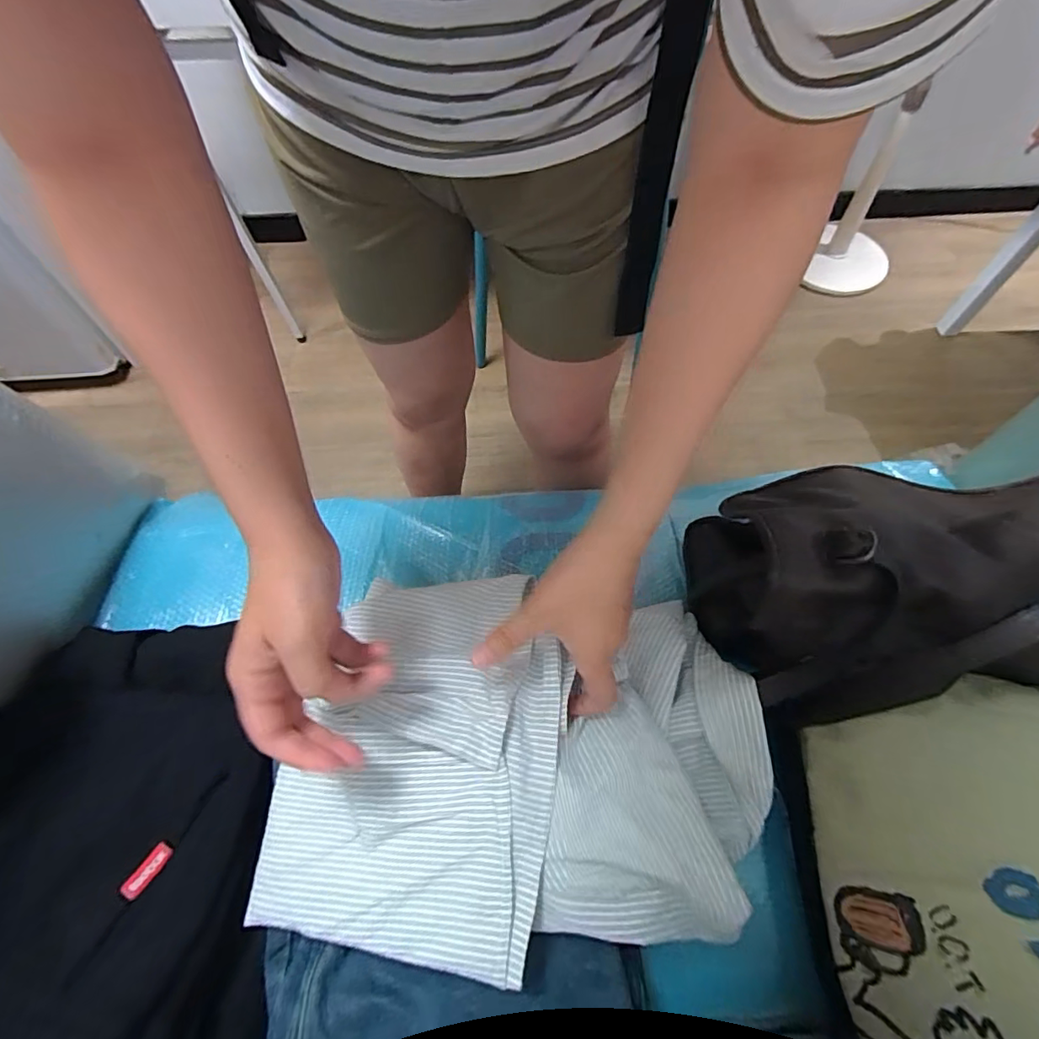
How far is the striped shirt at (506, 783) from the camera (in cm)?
37.7
